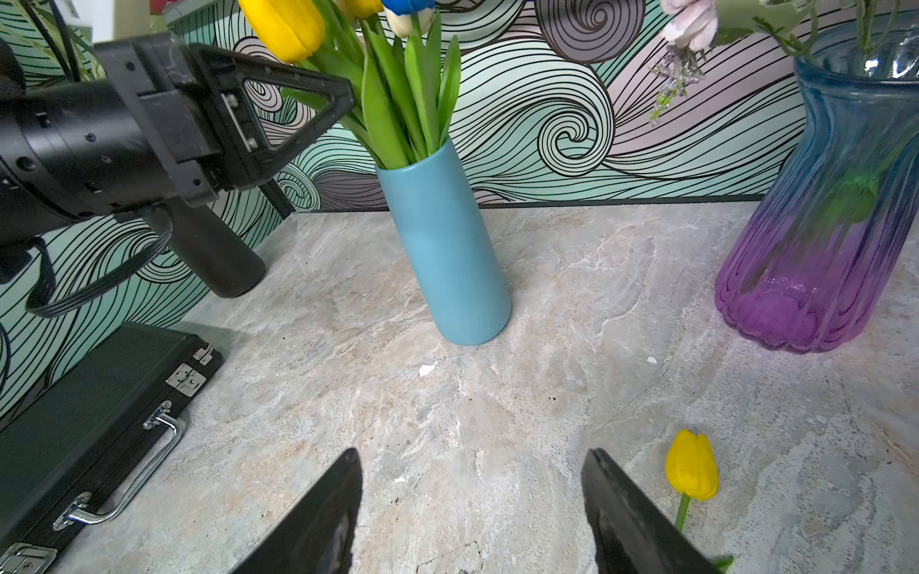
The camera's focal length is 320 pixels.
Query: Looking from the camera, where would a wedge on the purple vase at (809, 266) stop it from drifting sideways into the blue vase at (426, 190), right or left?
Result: Left.
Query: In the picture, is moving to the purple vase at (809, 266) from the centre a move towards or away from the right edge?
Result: Towards.
